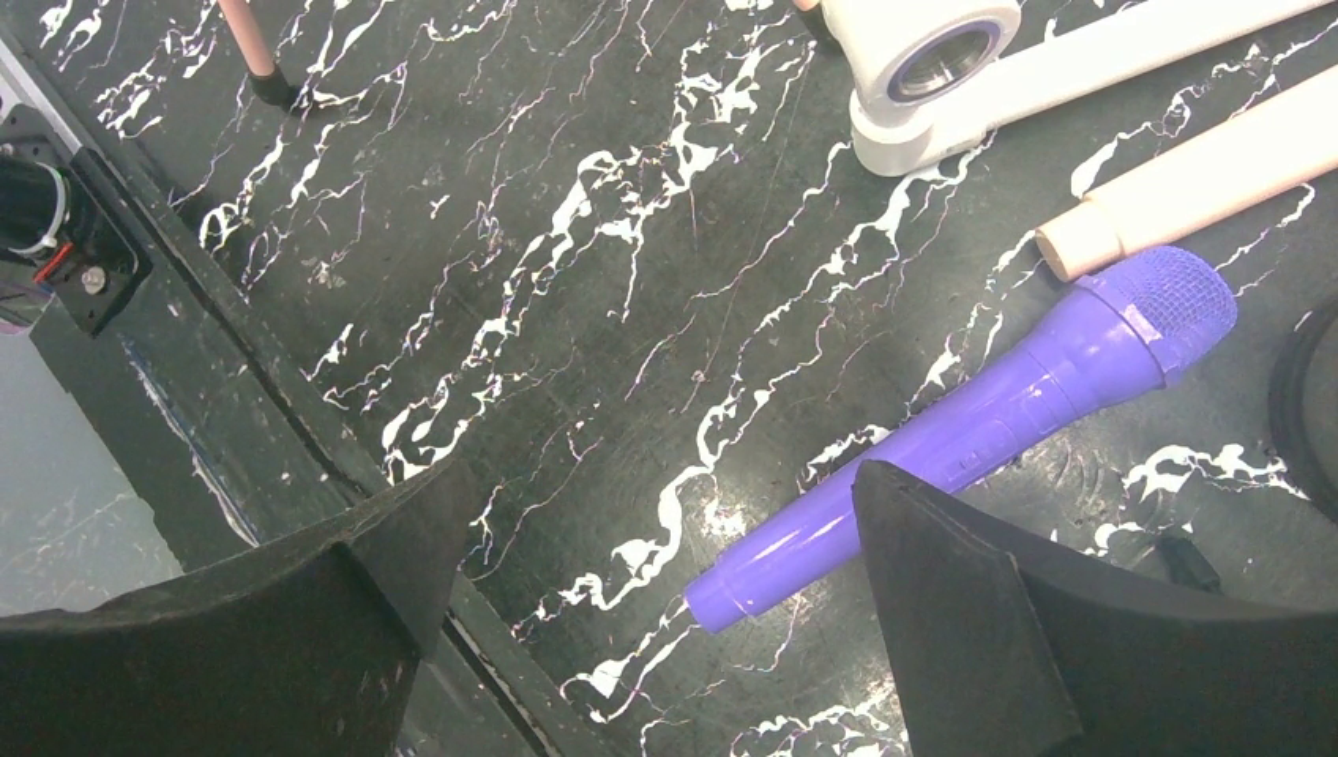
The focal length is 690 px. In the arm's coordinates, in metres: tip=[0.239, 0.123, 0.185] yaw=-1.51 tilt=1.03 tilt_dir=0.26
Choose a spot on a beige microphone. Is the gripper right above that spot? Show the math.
Beige microphone: pixel (1256, 156)
Spot straight below the gripper: (782, 471)
Offset right in the picture ≈ 0.179 m
Offset up in the picture ≈ 0.110 m
Picture right, in the arm's axes = (cos(yaw), sin(yaw)) = (cos(-1.51), sin(-1.51)) = (0.061, -0.998)
Picture up, in the arm's axes = (-sin(yaw), cos(yaw)) = (0.998, 0.061)
Move = offset right × picture right + offset up × picture up = 0.179 × (0.061, -0.998) + 0.110 × (0.998, 0.061) = (0.121, -0.172) m
Target = tip + move = (0.239, 0.123) + (0.121, -0.172) = (0.360, -0.049) m
Distance to move = √(0.121² + (-0.172)²) = 0.210 m
Lined up (within 0.02 m)? 0.210 ≥ 0.02, so no
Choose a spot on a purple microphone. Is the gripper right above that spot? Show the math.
Purple microphone: pixel (1139, 319)
Spot straight below the gripper: (782, 471)
Offset right in the picture ≈ 0.131 m
Offset up in the picture ≈ 0.050 m
Picture right, in the arm's axes = (cos(yaw), sin(yaw)) = (cos(-1.51), sin(-1.51)) = (0.061, -0.998)
Picture up, in the arm's axes = (-sin(yaw), cos(yaw)) = (0.998, 0.061)
Move = offset right × picture right + offset up × picture up = 0.131 × (0.061, -0.998) + 0.050 × (0.998, 0.061) = (0.058, -0.128) m
Target = tip + move = (0.239, 0.123) + (0.058, -0.128) = (0.297, -0.005) m
Distance to move = √(0.058² + (-0.128)²) = 0.141 m
Lined up (within 0.02 m)? 0.141 ≥ 0.02, so no
